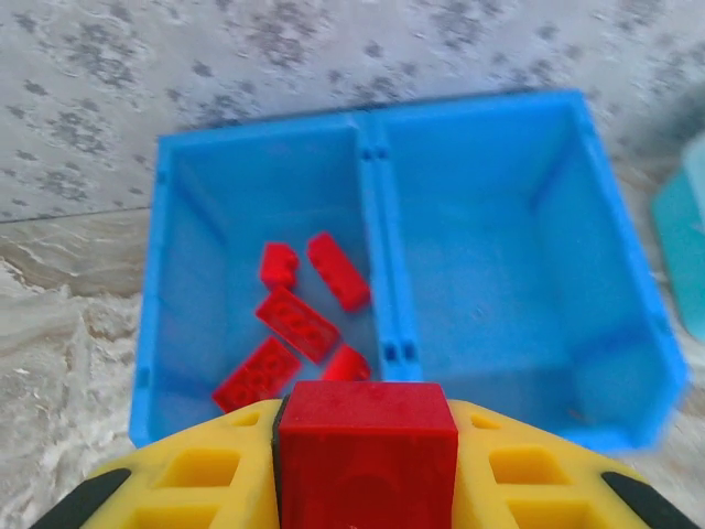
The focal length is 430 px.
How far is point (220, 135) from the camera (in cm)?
30.8
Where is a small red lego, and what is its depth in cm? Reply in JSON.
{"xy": [312, 335], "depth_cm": 33.3}
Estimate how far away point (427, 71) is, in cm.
30.6
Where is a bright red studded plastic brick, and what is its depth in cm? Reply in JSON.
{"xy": [280, 261], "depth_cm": 35.1}
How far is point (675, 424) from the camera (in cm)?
32.0
